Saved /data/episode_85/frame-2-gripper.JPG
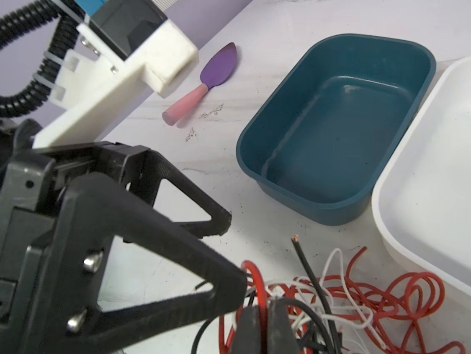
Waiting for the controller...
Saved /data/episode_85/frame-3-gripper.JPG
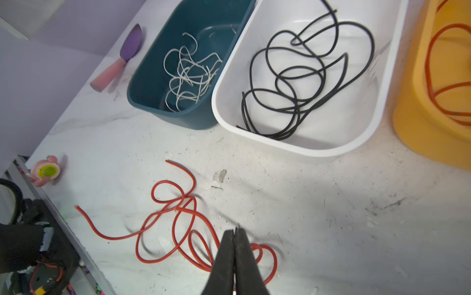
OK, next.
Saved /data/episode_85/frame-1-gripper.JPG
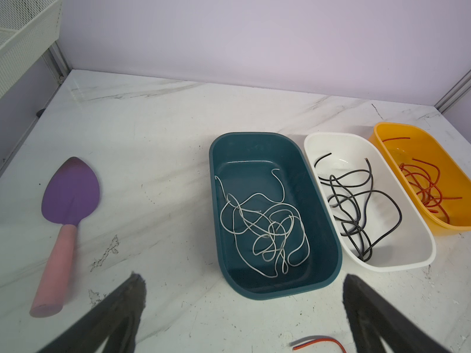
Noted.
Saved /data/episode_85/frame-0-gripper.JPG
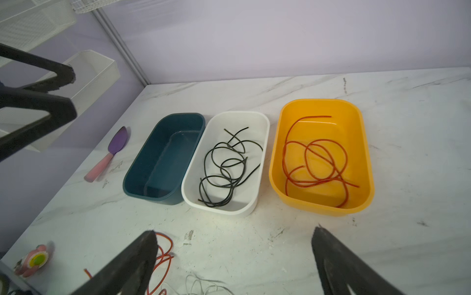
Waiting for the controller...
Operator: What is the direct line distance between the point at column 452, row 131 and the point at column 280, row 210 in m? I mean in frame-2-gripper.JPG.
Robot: ~0.221 m
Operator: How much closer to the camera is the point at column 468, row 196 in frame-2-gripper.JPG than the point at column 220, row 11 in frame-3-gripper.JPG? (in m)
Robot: 0.052 m
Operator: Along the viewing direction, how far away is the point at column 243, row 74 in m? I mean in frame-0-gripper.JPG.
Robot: ~0.656 m
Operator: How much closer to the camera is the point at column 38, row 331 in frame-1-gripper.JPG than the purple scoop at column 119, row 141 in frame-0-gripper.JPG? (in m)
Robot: 0.359 m
